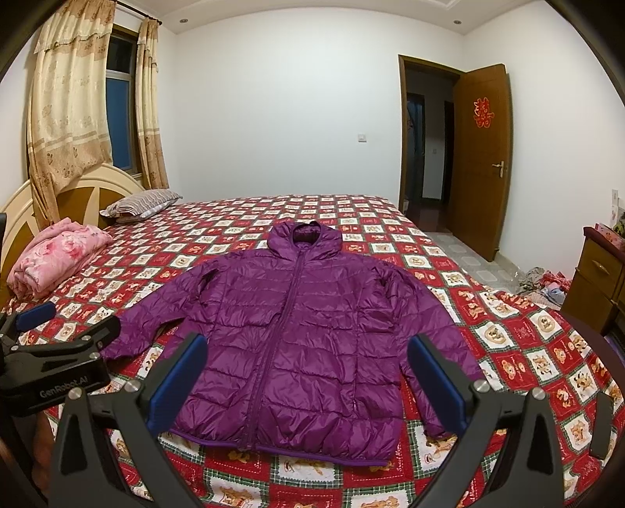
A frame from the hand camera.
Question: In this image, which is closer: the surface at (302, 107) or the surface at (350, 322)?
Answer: The closer one is the surface at (350, 322).

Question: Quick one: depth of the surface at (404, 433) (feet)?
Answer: 0.8ft, roughly.

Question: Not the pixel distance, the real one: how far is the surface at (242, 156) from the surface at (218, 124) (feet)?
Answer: The distance is about 1.5ft.

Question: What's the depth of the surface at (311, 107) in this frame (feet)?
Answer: The depth is 6.6ft.

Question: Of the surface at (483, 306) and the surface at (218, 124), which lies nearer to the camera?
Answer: It looks like the surface at (483, 306) is nearer.

